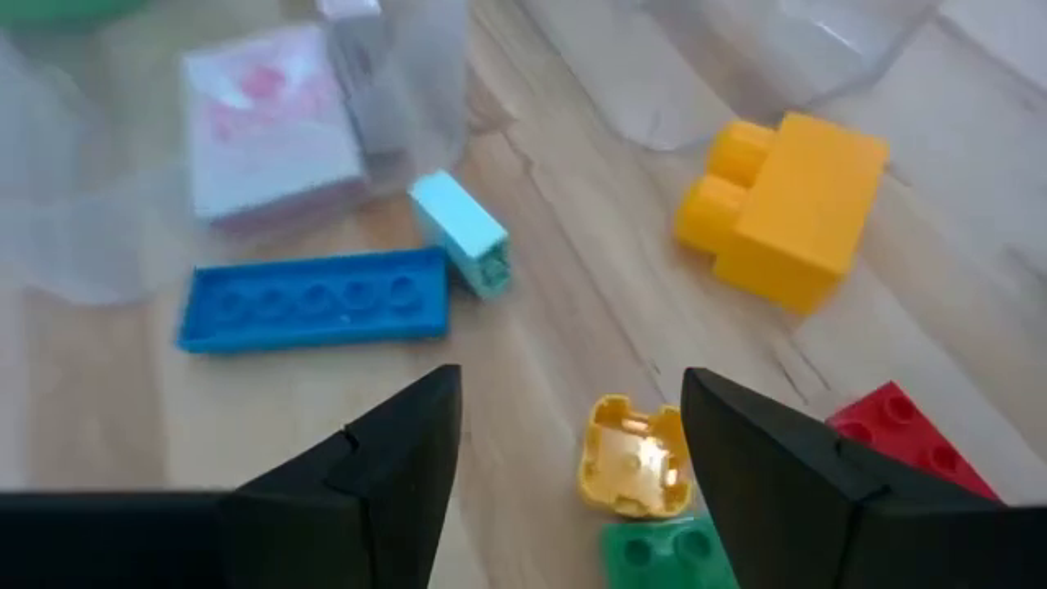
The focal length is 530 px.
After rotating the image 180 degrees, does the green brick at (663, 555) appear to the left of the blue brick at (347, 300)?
Yes.
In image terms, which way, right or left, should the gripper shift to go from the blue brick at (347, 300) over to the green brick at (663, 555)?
Right.
